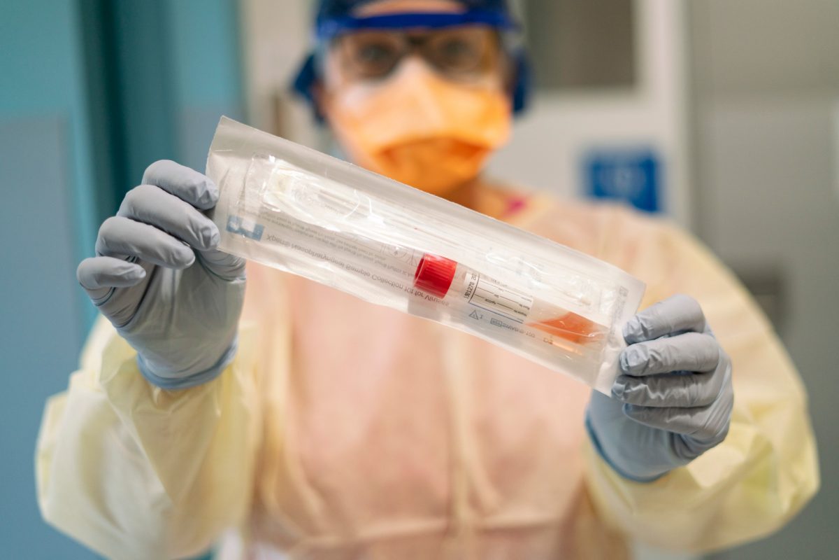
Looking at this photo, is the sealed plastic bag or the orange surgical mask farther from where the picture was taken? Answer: The orange surgical mask.
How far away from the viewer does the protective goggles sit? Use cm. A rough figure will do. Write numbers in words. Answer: Eighty-three centimetres.
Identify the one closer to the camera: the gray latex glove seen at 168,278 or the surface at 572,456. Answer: The gray latex glove seen at 168,278.
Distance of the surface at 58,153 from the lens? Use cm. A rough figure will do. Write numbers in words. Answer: Sixty-four centimetres.
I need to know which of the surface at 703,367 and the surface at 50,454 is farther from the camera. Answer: The surface at 50,454.
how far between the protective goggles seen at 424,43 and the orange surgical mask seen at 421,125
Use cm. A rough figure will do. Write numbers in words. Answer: Eight centimetres.
